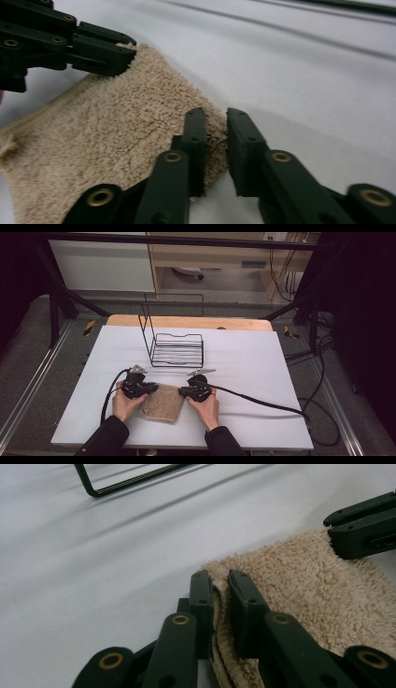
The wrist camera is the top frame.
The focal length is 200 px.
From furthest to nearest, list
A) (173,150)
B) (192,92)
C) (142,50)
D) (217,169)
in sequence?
(142,50)
(192,92)
(217,169)
(173,150)

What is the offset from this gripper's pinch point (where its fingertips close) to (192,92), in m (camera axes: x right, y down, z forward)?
(-0.011, -0.017, -0.001)

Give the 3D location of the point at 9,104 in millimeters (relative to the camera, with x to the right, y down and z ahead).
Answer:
(-193, -7, 207)

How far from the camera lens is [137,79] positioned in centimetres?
13.0

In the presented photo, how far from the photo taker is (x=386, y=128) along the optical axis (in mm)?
91

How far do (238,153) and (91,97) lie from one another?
0.114 metres

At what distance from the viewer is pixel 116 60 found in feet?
0.453

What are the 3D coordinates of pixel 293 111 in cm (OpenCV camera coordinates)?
(5.1, 0.0, 10.8)

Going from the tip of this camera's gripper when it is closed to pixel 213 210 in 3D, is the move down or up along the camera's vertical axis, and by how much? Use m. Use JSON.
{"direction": "down", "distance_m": 0.043}

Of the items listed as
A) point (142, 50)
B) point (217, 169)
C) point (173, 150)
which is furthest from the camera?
point (142, 50)

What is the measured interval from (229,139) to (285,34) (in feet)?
0.280

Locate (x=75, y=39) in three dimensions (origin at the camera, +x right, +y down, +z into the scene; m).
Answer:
(-0.077, -0.046, 0.128)

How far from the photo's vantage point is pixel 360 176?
8.7 cm

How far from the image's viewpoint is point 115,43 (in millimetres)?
149

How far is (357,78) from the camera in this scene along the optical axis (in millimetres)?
104

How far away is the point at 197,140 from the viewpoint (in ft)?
0.235

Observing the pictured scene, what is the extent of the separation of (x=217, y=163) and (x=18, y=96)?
23.1cm

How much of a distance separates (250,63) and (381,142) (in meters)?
0.077

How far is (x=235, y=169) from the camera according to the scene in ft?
0.259

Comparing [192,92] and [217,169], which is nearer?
[217,169]

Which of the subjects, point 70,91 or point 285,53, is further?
point 70,91

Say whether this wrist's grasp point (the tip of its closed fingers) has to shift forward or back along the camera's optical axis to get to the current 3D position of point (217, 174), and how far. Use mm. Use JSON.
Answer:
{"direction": "back", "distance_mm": 22}

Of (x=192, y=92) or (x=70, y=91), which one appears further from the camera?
(x=70, y=91)

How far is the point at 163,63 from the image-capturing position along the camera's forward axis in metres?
0.137

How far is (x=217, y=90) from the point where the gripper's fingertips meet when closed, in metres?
0.027

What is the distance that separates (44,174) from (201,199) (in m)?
0.088

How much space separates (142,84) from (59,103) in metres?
0.080
